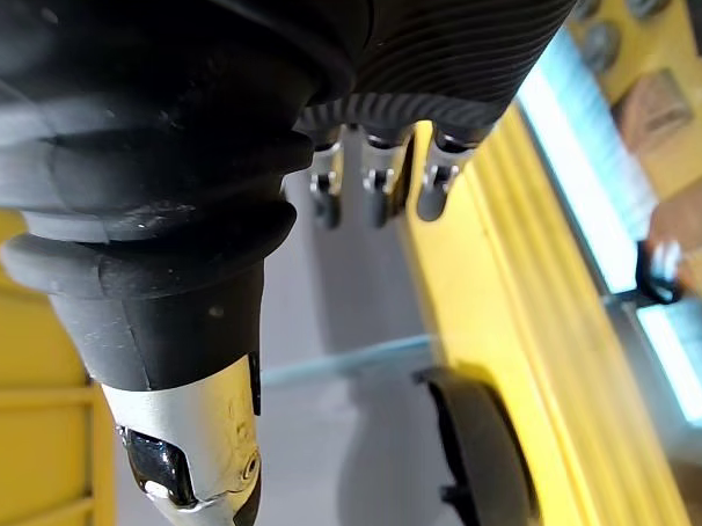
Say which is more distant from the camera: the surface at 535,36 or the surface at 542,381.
The surface at 542,381

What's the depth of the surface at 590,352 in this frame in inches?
Approx. 9.5 in

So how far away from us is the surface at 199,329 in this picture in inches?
Approx. 2.3 in

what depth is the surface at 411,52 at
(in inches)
Approx. 2.8 in

